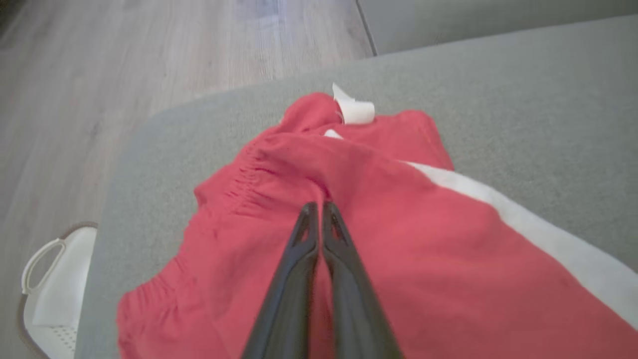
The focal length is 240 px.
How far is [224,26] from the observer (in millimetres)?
1001

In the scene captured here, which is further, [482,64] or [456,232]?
[482,64]

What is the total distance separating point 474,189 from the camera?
0.139 m

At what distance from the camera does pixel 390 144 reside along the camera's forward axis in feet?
0.585

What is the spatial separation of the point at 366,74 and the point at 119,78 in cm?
117.5

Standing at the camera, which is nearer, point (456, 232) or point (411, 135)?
point (456, 232)

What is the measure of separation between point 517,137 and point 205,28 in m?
1.236

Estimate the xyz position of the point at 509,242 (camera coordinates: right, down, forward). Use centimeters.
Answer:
(10.2, 2.8, 12.8)

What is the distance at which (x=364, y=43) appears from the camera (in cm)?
82.9

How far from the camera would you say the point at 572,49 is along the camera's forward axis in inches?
9.34

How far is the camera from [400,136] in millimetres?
184

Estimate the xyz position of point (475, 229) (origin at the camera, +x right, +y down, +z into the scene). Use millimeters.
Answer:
(81, 20, 125)

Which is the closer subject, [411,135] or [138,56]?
[411,135]

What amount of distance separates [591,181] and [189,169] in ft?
1.111

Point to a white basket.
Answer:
(60,299)

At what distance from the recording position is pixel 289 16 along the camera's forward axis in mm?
956

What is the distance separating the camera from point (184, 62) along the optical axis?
37.18 inches

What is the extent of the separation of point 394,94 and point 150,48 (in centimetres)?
123.5
